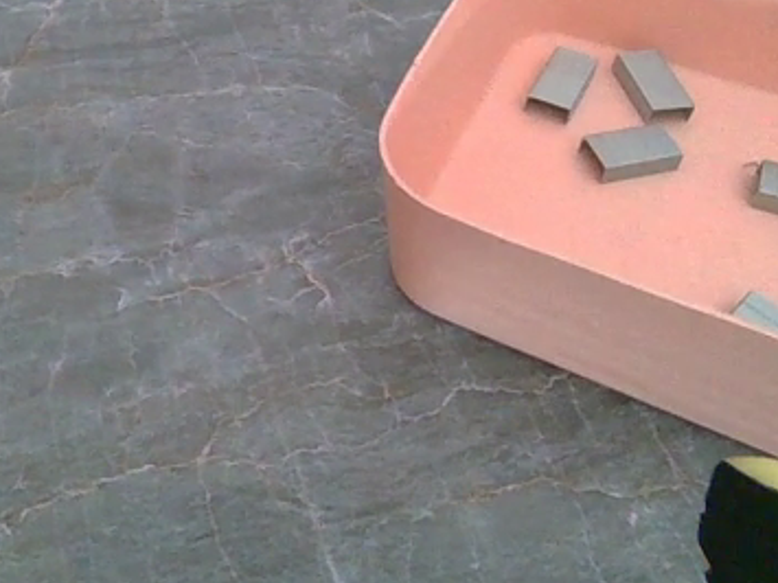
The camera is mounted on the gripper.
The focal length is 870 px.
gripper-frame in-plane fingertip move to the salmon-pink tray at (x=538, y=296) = Right: 2.1 in, down: 0.9 in.
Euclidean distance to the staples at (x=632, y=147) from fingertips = 6.7 in.
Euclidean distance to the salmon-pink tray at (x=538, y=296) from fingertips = 3.7 in.
